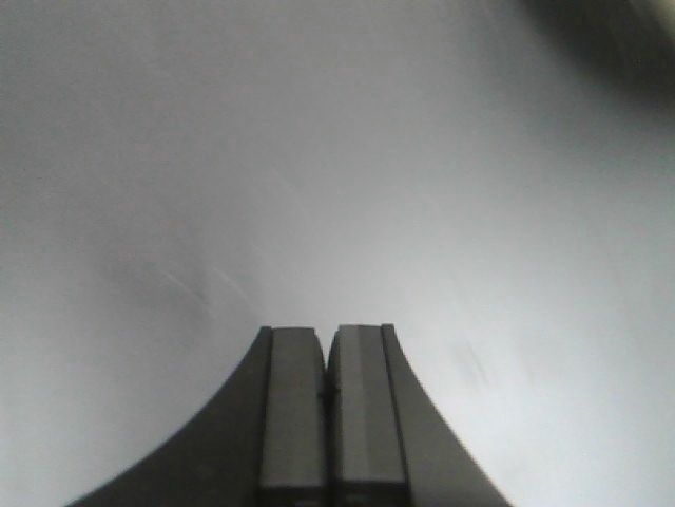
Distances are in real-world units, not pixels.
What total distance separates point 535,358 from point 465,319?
0.041 meters

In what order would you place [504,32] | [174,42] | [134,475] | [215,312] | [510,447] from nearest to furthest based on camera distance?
[134,475] → [174,42] → [215,312] → [510,447] → [504,32]

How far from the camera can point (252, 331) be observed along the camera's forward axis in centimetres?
22.3

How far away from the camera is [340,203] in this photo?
0.720ft

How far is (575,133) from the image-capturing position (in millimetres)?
265

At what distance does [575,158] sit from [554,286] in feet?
0.216

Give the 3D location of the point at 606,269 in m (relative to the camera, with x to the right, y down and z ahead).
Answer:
(0.143, 0.020, 0.266)

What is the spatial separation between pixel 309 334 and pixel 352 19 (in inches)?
6.63

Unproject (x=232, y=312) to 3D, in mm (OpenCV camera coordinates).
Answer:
(-39, 34, 219)

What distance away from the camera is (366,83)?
0.219 metres

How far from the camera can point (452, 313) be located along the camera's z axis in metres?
0.246

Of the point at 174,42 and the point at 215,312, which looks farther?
the point at 215,312

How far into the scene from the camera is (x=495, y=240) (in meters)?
0.256

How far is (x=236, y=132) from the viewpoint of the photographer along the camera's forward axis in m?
0.207

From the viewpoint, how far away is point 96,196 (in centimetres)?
20.4

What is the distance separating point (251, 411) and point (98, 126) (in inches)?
6.00

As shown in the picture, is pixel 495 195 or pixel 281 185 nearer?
pixel 281 185

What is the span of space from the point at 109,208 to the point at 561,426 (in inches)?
9.01

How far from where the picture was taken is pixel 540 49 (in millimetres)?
264

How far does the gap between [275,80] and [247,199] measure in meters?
0.049

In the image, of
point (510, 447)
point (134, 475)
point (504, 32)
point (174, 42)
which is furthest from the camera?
point (504, 32)

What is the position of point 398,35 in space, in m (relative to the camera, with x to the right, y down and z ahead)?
(0.032, -0.086, 0.230)
